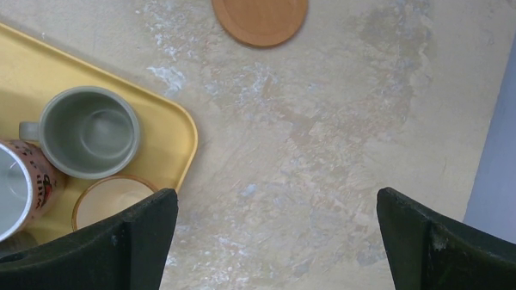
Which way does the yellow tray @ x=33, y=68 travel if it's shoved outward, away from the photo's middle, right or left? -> Left
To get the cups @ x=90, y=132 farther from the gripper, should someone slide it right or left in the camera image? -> Left
